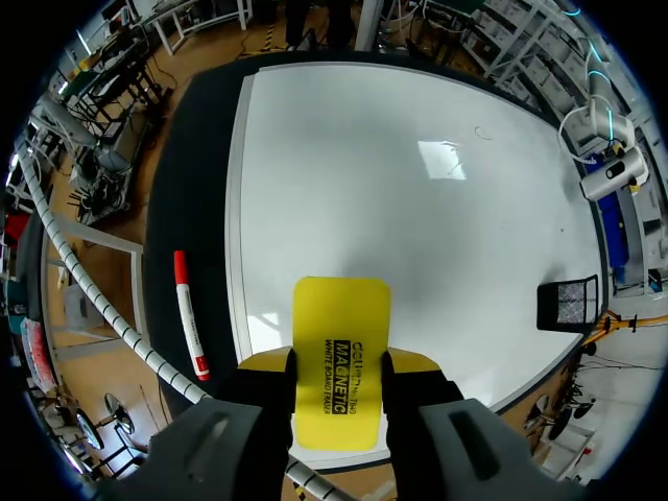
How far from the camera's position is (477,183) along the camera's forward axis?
0.25 m

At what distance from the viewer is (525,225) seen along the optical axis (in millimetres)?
248

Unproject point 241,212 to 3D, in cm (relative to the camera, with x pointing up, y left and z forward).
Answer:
(4.6, 10.3, 21.3)

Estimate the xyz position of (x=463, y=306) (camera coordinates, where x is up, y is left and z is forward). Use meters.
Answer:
(-0.058, -0.142, 0.218)

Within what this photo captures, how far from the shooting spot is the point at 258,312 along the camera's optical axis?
19.9 cm

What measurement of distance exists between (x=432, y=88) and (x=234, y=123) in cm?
33.0

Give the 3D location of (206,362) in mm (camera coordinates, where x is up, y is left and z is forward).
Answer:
(-116, 144, 185)

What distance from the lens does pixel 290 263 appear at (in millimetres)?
209

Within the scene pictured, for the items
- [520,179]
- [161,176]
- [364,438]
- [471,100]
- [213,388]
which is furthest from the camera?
[471,100]

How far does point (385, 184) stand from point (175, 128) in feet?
1.09

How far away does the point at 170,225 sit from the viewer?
0.21 meters

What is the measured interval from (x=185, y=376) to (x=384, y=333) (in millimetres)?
241

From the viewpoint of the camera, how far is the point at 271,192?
0.718 ft

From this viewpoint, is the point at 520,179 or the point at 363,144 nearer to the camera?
the point at 363,144

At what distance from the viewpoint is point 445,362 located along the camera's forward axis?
20.6 centimetres

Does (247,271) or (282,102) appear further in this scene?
(282,102)

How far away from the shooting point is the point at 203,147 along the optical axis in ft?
0.74

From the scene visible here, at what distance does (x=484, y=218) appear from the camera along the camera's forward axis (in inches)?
9.44

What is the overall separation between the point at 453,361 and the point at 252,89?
460 millimetres

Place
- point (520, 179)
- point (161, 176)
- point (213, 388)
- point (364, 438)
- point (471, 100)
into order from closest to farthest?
1. point (364, 438)
2. point (213, 388)
3. point (161, 176)
4. point (520, 179)
5. point (471, 100)

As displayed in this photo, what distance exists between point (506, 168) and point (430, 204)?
19.2cm

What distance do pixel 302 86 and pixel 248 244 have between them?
0.804ft

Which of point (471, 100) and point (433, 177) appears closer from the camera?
point (433, 177)
